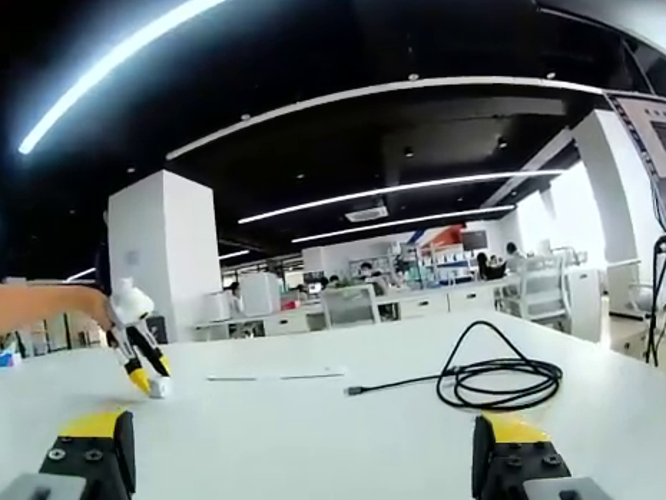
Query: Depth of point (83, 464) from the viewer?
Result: 4.7 centimeters
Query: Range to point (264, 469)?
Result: 21.4 centimeters
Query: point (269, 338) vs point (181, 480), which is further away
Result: point (269, 338)
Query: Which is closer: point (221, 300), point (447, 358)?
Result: point (447, 358)
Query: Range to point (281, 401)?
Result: 40.0 centimeters
